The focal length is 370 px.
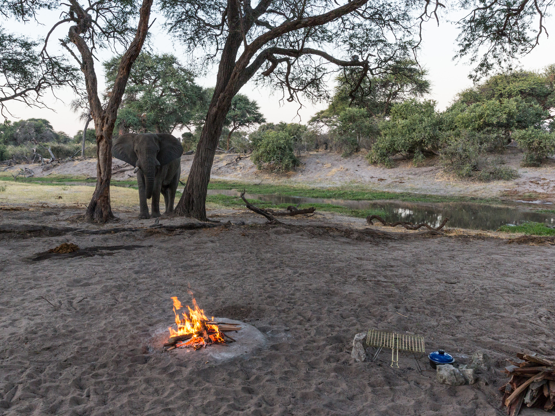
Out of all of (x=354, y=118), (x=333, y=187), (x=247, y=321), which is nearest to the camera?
(x=247, y=321)

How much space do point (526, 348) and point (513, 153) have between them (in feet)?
78.0

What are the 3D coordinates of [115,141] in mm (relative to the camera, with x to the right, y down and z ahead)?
(-4939, -2027, 11425)

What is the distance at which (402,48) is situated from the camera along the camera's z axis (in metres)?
11.1

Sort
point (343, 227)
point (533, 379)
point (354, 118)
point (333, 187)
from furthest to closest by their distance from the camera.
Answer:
point (354, 118), point (333, 187), point (343, 227), point (533, 379)

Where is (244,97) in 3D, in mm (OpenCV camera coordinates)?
(-3783, -12743, 42970)

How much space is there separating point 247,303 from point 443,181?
20.5m

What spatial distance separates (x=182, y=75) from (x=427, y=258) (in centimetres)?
2862

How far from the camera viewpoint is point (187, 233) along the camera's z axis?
8.60 m

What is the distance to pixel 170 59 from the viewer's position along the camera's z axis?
2005 centimetres

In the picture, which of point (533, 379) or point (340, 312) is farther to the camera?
point (340, 312)

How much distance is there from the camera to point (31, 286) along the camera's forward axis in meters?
5.09

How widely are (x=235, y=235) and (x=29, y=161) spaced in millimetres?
42124

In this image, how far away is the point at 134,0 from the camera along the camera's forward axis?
11420 millimetres

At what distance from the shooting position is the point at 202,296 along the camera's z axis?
16.8 feet

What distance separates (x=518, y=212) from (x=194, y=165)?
1315 centimetres

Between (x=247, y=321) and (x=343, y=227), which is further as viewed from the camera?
(x=343, y=227)

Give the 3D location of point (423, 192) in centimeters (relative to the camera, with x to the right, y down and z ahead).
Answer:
(842, -88, 2143)

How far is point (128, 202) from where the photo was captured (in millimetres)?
15576

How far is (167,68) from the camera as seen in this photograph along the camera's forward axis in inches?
947

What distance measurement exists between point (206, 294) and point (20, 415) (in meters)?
2.72

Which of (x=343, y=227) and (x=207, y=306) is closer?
(x=207, y=306)

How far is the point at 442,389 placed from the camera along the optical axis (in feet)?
9.84
